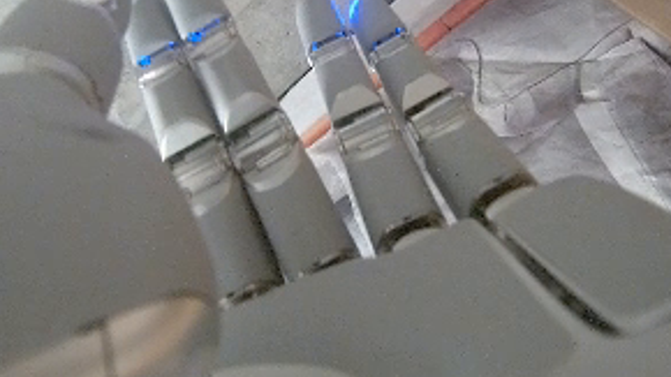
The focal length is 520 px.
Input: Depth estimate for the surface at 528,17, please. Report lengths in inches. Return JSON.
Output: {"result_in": 29.4}
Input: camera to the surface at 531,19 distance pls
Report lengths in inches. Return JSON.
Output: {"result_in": 29.2}
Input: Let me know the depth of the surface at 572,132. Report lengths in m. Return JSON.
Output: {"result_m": 0.642}
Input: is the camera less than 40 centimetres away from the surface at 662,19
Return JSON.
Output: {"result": false}
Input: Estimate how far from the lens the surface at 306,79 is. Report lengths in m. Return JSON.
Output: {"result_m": 0.984}
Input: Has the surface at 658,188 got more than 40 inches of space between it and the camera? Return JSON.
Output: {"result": false}
